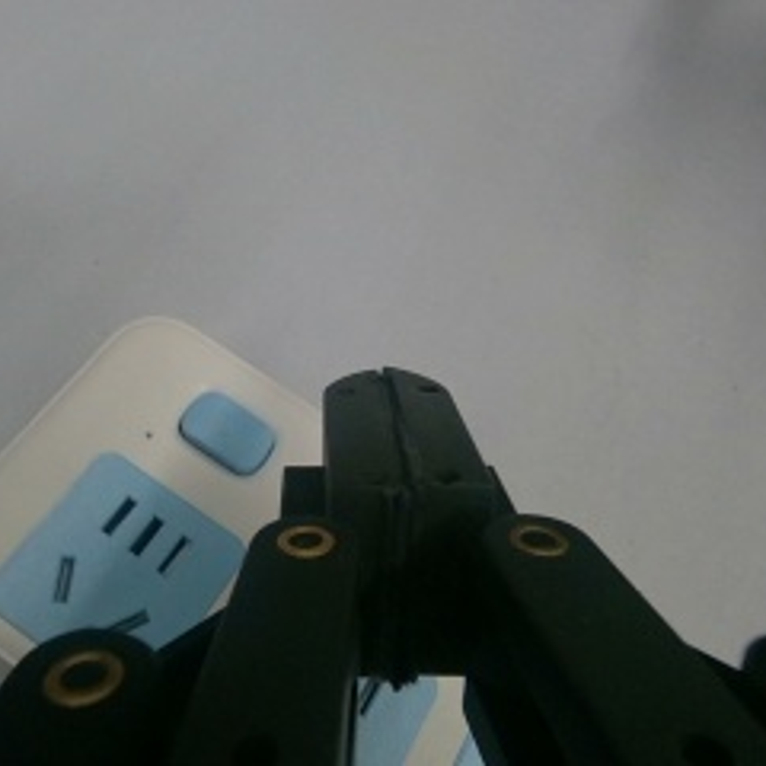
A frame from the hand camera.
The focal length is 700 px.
Prompt: If someone viewed this photo upside down, would the socket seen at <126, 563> look lower than the blue button seen at <225, 429> to them?
Response: no

Prompt: If you push the socket toward the centre of the photo, on which side of it are you, right or left?
Response: left

